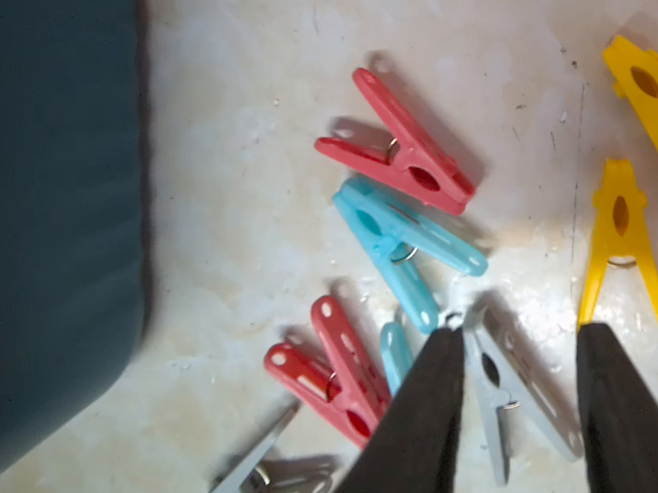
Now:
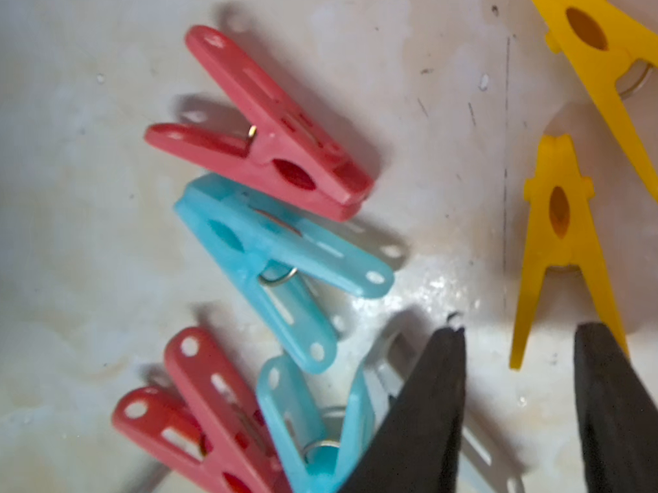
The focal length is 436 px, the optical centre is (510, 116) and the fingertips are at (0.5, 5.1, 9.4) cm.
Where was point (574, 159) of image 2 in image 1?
[633, 177]
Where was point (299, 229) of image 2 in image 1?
[418, 221]
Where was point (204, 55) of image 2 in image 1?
[365, 88]
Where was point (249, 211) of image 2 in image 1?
[385, 205]
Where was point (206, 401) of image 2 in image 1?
[339, 352]
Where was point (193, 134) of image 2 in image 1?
[344, 145]
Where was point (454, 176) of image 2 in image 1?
[537, 187]
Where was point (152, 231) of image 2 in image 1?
[301, 219]
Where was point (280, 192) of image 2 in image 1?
[413, 191]
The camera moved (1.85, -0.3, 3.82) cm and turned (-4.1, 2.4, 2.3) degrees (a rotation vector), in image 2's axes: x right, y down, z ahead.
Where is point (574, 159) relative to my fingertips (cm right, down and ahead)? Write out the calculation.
Same point in image 1: (633, 177)
Lens distortion: small
Corrected for the turn = (633, 177) rotated by (4.1, -2.4, -2.3) degrees = (614, 140)
Shift in x = 614 - 574 = 40 px
Pixels from centre = 614 - 510 = 104 px
Depth = (focal length × move right - pixels from centre × move ahead) / shift = (436 × 1.85 - 104 × 3.82) / 40 = (806.6 - 397.28) / 40 = 409.32 / 40 = 10.2 cm
Right of the camera = (x - centre x) × depth / focal length = (574 - 510) × 10.2 / 436 = 1.5 cm
Down from the camera = (y - centre y) × depth / focal length = (159 - 116) × 10.2 / 436 = 1.0 cm
Offset = (right, down, depth) - fingertips = (1.5, 1.0, 10.2) - (0.5, 5.1, 9.4) = (1.0, -4.1, 0.8) cm
Between the fingers? no
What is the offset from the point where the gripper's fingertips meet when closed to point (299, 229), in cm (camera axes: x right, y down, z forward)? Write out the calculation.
Same point in image 1: (418, 221)
Lens distortion: small
Corrected for the turn = (418, 221) rotated by (4.1, -2.4, -2.3) degrees = (404, 193)
Shift in x = 404 - 299 = 105 px
Pixels from centre = 404 - 510 = -106 px
Depth = (focal length × move right - pixels from centre × move ahead) / shift = (436 × 1.85 - (-106) × 3.82) / 105 = (806.6 - (-404.92)) / 105 = 1211.52 / 105 = 11.5 cm
Right of the camera ≈ -5.6 cm
Down from the camera ≈ 2.8 cm
Offset = (right, down, depth) - fingertips = (-5.6, 2.8, 11.5) - (0.5, 5.1, 9.4) = (-6.1, -2.3, 2.1) cm
Between the fingers? no
